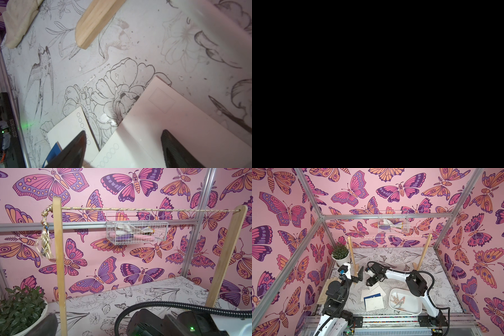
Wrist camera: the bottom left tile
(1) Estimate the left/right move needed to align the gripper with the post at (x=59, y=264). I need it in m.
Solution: left by 0.091 meters
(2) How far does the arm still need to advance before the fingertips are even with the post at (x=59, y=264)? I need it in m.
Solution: 0.107 meters
